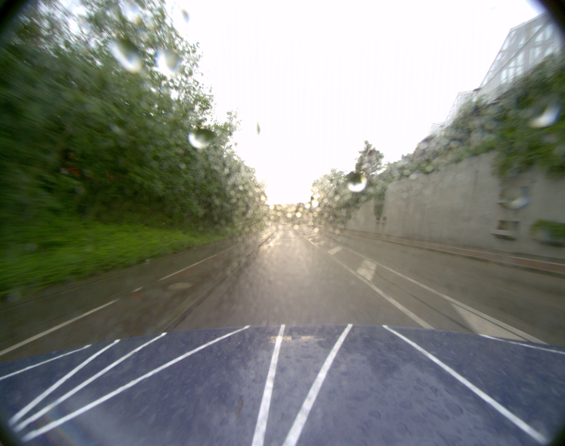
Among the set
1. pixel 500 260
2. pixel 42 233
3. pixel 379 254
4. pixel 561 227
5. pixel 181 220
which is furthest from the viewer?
pixel 181 220

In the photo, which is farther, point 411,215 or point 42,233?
point 411,215

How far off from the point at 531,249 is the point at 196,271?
39.7 ft

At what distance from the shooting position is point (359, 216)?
3026cm

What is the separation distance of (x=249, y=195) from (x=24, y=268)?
91.3 feet

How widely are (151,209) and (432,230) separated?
65.6 ft

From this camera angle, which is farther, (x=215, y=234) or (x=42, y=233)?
(x=215, y=234)

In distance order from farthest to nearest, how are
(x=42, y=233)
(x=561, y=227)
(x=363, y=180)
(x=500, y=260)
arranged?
(x=363, y=180) → (x=500, y=260) → (x=561, y=227) → (x=42, y=233)

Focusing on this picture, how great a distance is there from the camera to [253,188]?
3202 cm

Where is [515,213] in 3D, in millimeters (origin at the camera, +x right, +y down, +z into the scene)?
(9491, -500, 8130)

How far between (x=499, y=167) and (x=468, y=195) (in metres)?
1.89

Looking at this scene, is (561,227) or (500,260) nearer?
(561,227)

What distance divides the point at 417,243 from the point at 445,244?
275 cm

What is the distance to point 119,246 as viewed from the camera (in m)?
6.25

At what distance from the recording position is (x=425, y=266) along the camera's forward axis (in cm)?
865

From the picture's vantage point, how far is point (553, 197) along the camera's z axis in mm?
7146

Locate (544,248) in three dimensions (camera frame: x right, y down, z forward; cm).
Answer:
(913, 80, 693)

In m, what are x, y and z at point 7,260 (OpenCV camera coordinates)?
(-5.31, 0.68, 3.82)

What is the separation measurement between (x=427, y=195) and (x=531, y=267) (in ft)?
25.7

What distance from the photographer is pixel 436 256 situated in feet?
35.4

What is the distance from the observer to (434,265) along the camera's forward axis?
9046 millimetres

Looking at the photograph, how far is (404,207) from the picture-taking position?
17.3 metres

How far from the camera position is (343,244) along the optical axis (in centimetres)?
1823
